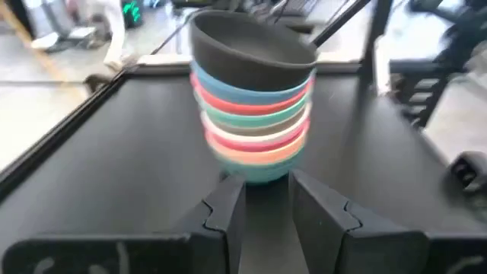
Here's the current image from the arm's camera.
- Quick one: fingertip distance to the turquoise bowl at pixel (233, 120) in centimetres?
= 18.9
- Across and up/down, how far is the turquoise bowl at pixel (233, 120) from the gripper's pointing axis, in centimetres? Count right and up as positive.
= [-2.4, -2.3]
